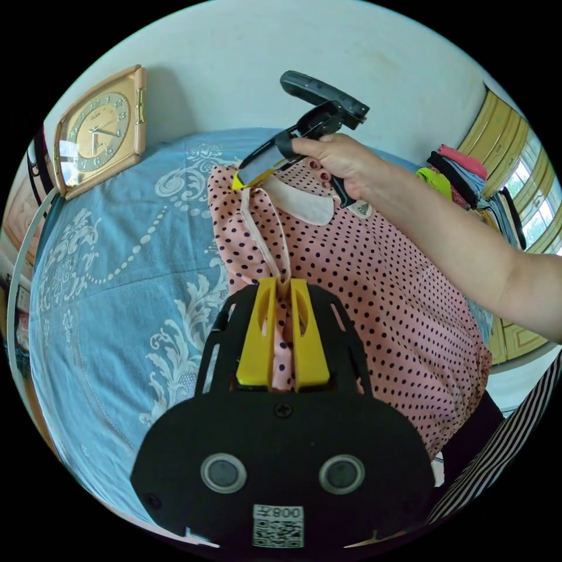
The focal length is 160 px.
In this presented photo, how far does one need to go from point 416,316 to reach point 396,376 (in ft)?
0.345

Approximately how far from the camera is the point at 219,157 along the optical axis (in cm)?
30.7

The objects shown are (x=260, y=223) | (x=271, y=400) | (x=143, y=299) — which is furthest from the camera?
(x=260, y=223)

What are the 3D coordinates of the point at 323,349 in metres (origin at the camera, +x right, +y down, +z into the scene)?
(0.019, 0.030, 0.073)

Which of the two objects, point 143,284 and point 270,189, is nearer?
point 143,284

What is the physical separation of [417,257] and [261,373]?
38.0 cm

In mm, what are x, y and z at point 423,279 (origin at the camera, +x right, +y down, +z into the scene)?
(279, -13, 257)

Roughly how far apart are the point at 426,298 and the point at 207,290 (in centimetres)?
36.7

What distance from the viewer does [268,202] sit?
0.250 meters

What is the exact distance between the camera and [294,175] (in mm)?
307

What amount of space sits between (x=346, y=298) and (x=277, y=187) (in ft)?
0.761

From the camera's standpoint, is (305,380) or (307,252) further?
(307,252)

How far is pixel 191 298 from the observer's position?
0.180 m

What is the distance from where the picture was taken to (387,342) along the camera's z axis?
0.613 ft

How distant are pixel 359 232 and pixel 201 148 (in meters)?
0.452

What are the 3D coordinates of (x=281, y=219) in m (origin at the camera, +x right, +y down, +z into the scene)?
(-0.003, -0.106, 0.248)

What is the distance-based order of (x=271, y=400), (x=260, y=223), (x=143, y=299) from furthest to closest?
(x=260, y=223)
(x=143, y=299)
(x=271, y=400)

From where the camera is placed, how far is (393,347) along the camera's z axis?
0.184m

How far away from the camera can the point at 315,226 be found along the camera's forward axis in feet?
0.842

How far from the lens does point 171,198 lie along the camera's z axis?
0.774 ft

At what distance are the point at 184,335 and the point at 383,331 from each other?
0.815 ft

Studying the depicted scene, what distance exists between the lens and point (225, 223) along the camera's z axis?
8.65 inches

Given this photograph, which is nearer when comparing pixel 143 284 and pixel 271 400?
pixel 271 400
